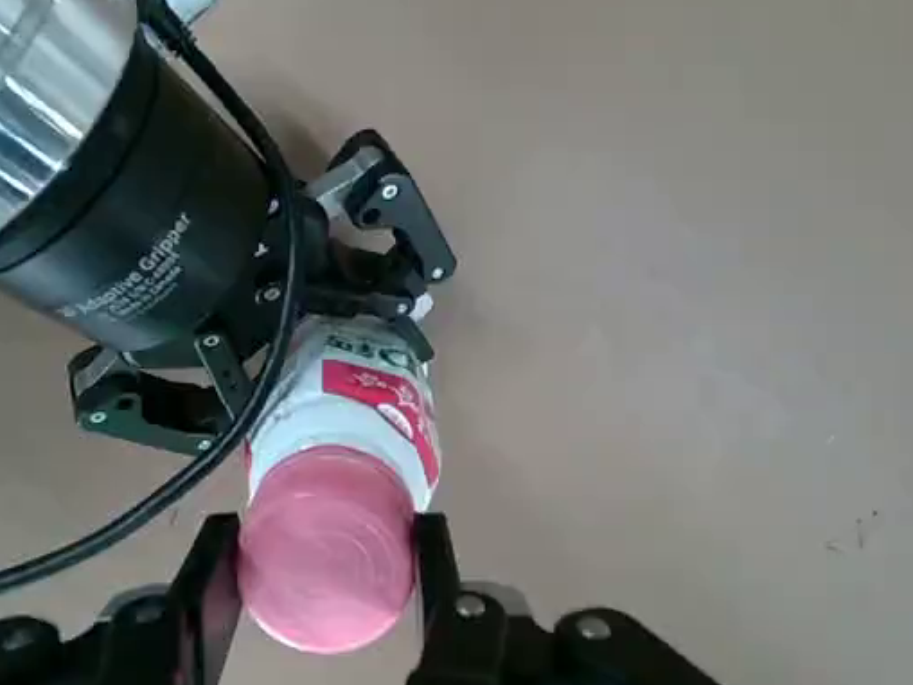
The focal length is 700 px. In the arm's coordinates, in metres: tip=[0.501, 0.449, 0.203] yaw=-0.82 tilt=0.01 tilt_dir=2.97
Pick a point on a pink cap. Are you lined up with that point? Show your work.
Pink cap: at (324, 560)
Going straight down, the gripper lands at: (330, 541)
Offset right in the image: about -0.001 m
Offset up in the image: about 0.002 m
Image right, in the arm's axes = (cos(yaw), sin(yaw)) = (cos(-0.82), sin(-0.82)) = (0.682, -0.731)
Image up, in the arm's axes = (-sin(yaw), cos(yaw)) = (0.731, 0.682)
Move = offset right * image right + offset up * image up = -0.001 * (0.682, -0.731) + 0.002 * (0.731, 0.682) = (0.001, 0.002) m
Goal = tip + move = (0.501, 0.449) + (0.001, 0.002) = (0.502, 0.451) m
Distance to move = sqrt(0.001^2 + 0.002^2) = 0.002 m
Lined up (within 0.02 m)? 0.002 < 0.02, so yes
